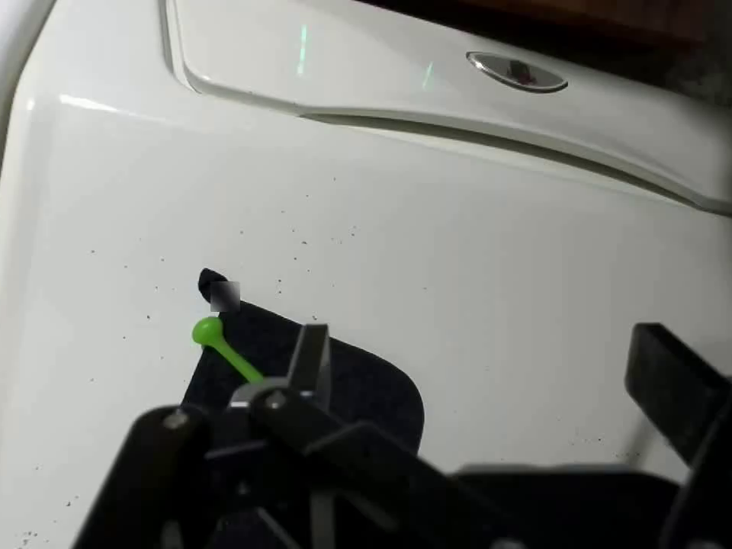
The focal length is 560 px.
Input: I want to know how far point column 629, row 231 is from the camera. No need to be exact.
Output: It's 44cm away.
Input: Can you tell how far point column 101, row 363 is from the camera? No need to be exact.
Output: The camera is 35cm from point column 101, row 363.
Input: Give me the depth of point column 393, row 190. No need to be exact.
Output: Depth: 39cm.
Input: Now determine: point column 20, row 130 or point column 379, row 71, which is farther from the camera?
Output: Point column 379, row 71 is the more distant one.
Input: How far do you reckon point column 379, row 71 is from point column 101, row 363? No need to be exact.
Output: Best guess: 27cm.
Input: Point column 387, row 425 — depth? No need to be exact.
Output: Its depth is about 39cm.
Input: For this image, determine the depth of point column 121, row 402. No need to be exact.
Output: It's 36cm away.
